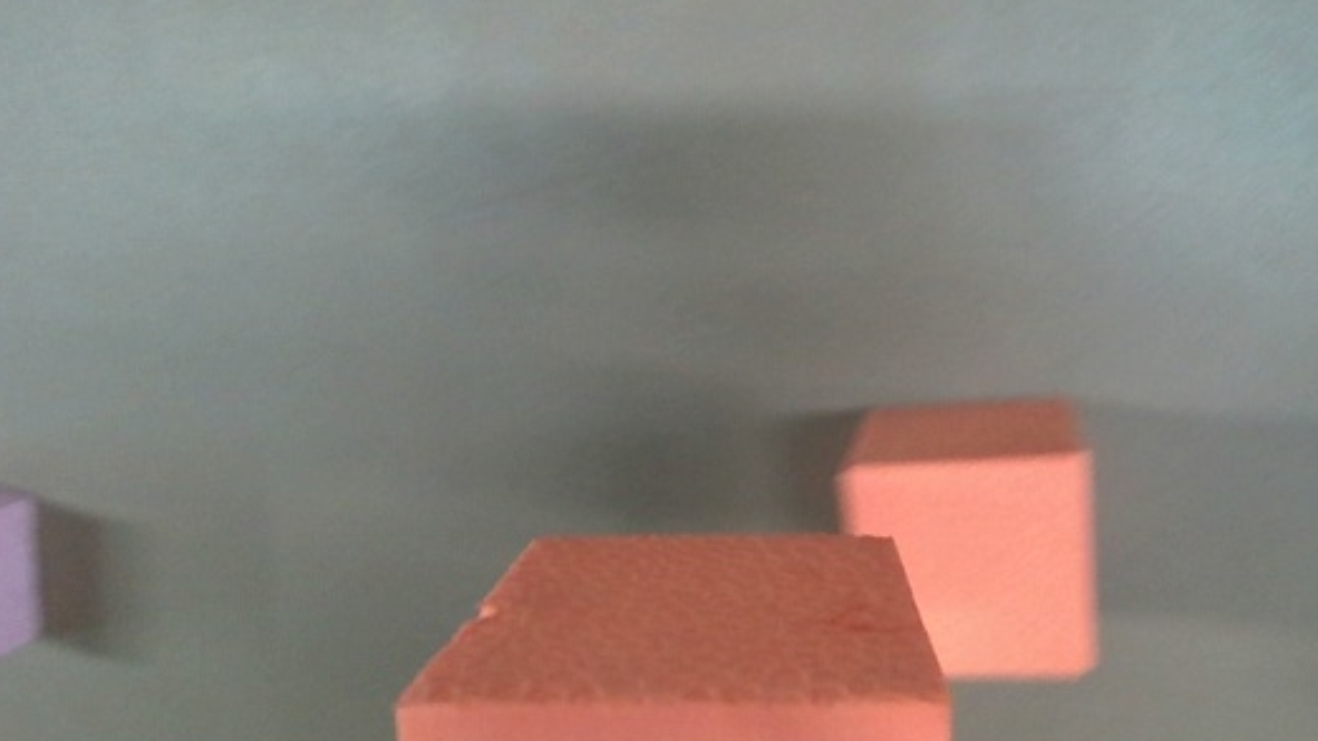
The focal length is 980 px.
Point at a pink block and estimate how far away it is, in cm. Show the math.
Location: (3, 538)
Edges: (5, 490), (5, 654)
Span in pixels = 654 − 490 = 164 px
Actual span ≈ 6.6 cm
Distance = focal length × actual span / span in pixels = 980 × 6.6 / 164 = 39.4 cm
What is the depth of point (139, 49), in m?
0.32
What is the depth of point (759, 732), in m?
0.11
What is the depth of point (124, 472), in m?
0.37
